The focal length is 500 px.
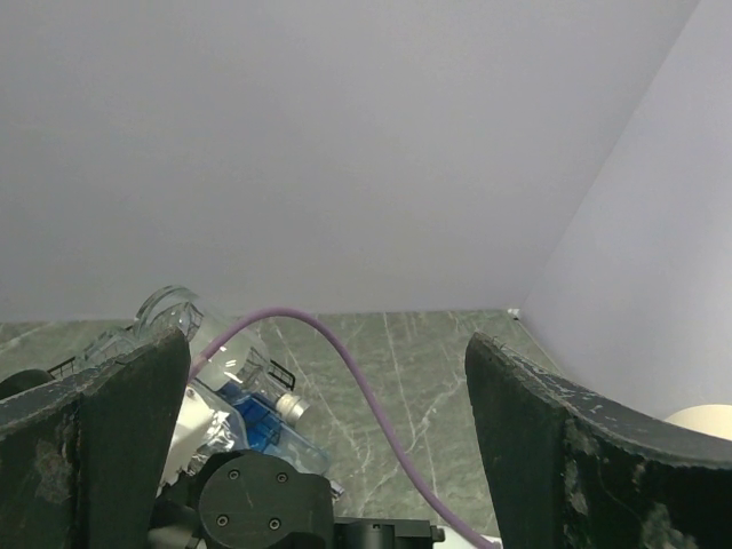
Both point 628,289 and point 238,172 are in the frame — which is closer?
point 238,172

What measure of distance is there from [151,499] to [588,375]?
1062 mm

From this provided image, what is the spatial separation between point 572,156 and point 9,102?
91.9 cm

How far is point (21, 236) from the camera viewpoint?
67.2 centimetres

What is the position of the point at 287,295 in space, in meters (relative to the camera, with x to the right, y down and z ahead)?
(-0.145, 0.039, 0.912)

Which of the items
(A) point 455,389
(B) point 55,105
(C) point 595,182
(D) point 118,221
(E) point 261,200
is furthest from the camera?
(C) point 595,182

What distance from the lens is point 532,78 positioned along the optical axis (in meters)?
0.830

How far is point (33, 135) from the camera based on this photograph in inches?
23.94

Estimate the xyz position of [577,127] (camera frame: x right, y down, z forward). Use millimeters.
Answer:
(391, -273, 929)

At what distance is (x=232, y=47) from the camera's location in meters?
0.635

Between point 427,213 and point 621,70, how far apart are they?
423 mm

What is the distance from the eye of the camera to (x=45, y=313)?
2.463 ft

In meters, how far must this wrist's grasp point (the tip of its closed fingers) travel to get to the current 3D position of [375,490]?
0.602

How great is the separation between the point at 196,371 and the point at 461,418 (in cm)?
47.3

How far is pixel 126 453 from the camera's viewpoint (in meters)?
0.102

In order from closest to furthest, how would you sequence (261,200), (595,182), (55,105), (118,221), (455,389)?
1. (55,105)
2. (118,221)
3. (261,200)
4. (455,389)
5. (595,182)

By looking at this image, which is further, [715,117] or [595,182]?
[595,182]

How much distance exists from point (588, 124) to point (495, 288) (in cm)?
38.5

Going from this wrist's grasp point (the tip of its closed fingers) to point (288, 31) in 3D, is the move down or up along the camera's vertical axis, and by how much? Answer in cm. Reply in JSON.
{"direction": "up", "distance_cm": 34.0}

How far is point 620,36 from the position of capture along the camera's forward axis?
0.844m

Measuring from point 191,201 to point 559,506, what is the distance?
73.2cm

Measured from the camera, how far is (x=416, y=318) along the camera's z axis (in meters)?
1.041

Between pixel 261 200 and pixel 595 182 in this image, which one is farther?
pixel 595 182

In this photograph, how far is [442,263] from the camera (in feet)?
3.313

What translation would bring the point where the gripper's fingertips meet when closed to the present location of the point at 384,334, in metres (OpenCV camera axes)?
(0.048, 0.099, 0.817)

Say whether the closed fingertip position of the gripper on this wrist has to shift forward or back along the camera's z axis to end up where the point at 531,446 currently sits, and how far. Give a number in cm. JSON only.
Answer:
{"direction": "back", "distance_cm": 5.1}

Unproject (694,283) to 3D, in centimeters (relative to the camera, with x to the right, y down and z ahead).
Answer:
(55.7, 1.5, 85.2)
